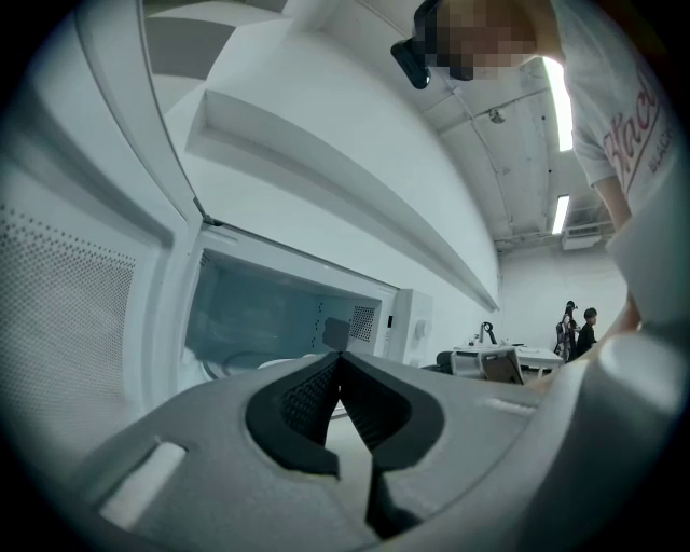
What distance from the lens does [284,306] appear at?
442 millimetres

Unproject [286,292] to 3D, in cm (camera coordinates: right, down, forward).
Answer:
(-15.8, 5.5, 44.7)

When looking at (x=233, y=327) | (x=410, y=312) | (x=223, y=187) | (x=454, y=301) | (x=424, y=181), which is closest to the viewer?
(x=410, y=312)

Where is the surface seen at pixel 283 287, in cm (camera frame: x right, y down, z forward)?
(-16.5, 3.9, 44.2)

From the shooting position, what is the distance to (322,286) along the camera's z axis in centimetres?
23.3

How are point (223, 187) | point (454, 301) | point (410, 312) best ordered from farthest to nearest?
point (454, 301) → point (223, 187) → point (410, 312)

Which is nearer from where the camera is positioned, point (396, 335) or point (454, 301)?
point (396, 335)

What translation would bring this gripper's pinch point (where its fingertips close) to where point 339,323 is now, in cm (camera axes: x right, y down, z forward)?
(-1.4, 6.8, 27.0)

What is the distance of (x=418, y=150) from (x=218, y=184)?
1227mm

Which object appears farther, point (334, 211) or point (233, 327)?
point (334, 211)

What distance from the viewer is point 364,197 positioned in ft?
2.409

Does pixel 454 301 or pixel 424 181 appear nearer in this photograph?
pixel 424 181

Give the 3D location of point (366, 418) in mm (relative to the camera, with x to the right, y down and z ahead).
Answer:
(14, 86, 76)

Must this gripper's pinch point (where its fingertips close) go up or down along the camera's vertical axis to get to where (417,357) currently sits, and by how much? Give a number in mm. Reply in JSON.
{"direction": "down", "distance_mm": 119}

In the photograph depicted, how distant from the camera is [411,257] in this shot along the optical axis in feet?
3.152

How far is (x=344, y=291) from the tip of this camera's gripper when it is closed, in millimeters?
148

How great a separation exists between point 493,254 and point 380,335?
11.685ft

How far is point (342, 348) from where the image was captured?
1.130 ft

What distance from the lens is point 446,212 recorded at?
40.82 inches

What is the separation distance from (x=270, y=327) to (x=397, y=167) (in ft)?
2.883

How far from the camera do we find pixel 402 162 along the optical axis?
751 mm

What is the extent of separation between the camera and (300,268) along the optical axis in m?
0.205

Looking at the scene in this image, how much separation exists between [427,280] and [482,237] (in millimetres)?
1716

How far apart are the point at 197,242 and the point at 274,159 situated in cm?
57.5

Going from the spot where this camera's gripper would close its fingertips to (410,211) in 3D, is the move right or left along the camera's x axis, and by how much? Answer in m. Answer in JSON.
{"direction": "right", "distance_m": 0.339}

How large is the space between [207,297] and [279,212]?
1.178ft

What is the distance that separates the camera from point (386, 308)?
0.296 metres
